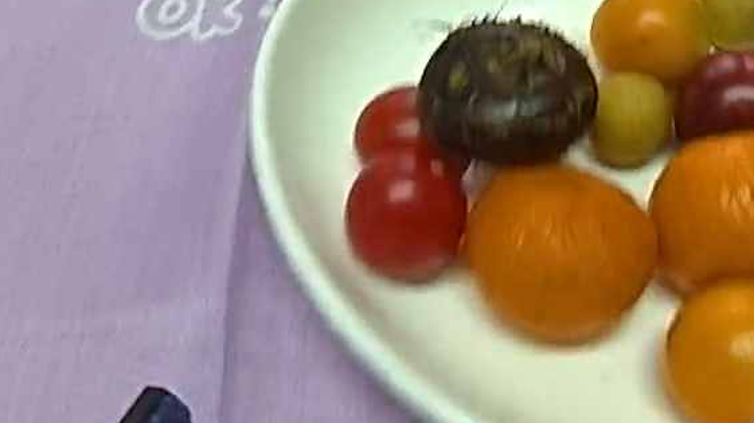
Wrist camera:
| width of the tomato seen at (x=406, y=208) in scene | 1 in |
